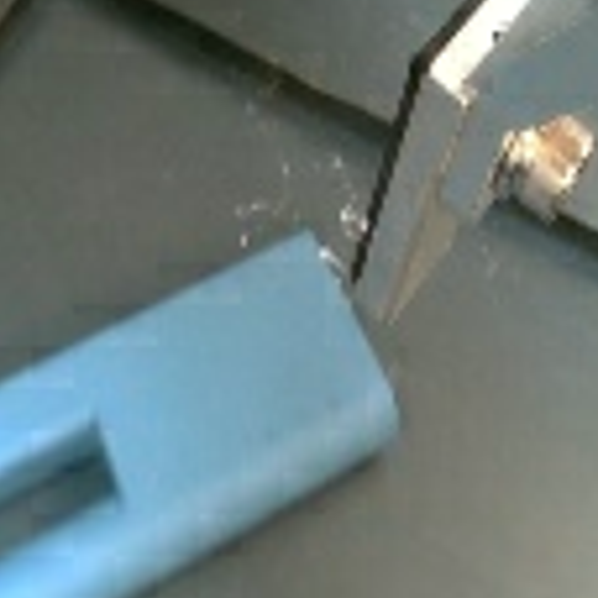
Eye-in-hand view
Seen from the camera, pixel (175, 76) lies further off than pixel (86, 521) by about 8.8 centimeters.
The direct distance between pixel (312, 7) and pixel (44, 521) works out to 15.5 centimeters.
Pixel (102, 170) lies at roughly 26.9 centimeters from the camera.
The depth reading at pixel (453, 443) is 25.0 centimeters.
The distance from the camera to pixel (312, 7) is 28.3 centimeters.
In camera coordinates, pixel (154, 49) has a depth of 29.4 centimeters.
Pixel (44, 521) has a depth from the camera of 22.0 centimeters.
